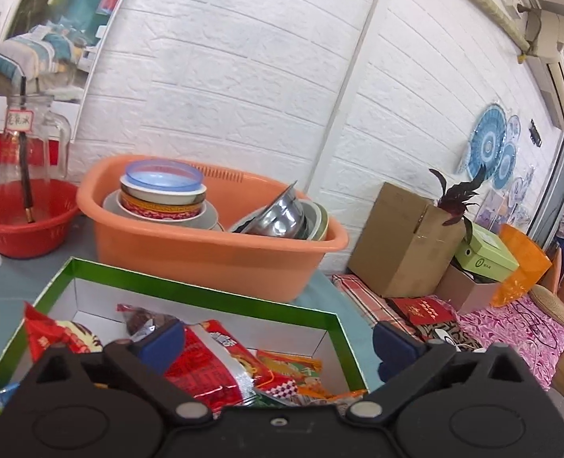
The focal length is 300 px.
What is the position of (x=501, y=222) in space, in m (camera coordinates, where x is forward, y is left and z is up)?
(1.155, -1.068, 0.056)

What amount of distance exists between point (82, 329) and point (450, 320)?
80.9 cm

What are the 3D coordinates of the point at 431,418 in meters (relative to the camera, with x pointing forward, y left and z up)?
(0.048, -0.033, -0.040)

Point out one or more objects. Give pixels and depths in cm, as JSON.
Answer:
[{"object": "green-rimmed cardboard box", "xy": [207, 293], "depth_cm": 26.5}, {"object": "red basket", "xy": [26, 229], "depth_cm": 24.7}]

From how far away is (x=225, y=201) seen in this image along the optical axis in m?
0.521

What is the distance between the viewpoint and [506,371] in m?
0.060

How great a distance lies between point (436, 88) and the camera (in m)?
0.634

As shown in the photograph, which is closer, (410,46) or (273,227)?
(273,227)

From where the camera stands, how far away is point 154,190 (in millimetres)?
305

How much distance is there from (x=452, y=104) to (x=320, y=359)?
769 millimetres

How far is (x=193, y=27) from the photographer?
0.377m

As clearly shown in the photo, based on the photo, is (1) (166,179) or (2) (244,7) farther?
(2) (244,7)

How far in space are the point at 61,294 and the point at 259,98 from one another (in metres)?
0.430

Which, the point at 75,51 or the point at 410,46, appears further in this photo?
the point at 410,46

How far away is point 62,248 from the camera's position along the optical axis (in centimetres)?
33.3

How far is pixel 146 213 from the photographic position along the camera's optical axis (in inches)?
12.15

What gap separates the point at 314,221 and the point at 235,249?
134 millimetres

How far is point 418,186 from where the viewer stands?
0.766 metres
